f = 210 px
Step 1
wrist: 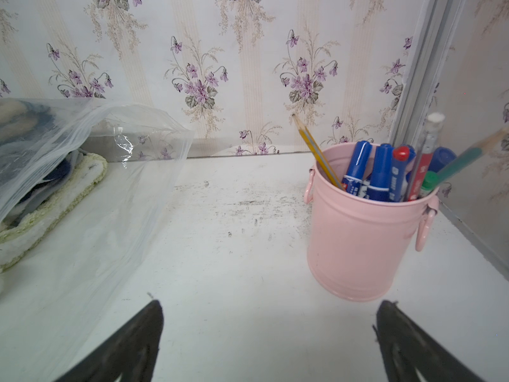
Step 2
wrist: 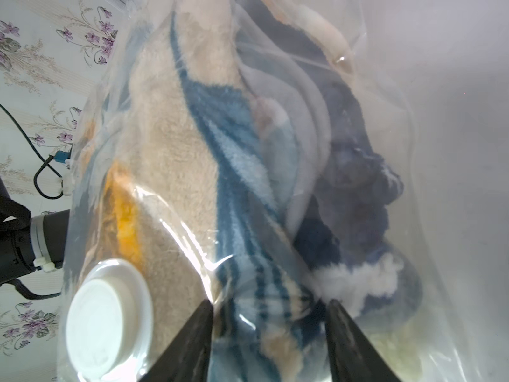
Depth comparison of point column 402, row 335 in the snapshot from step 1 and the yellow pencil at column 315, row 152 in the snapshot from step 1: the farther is the yellow pencil at column 315, row 152 in the snapshot from step 1.
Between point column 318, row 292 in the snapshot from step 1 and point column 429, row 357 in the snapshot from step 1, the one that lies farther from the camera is point column 318, row 292 in the snapshot from step 1.
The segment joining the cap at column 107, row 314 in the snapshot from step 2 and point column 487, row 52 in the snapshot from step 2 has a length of 23.0 cm.
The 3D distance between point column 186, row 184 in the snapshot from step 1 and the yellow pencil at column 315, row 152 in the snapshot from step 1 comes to 27.2 cm.
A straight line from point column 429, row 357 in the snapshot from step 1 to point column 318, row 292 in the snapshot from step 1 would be 16.3 cm long.
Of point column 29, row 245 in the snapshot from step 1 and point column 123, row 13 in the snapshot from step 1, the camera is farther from point column 123, row 13 in the snapshot from step 1.
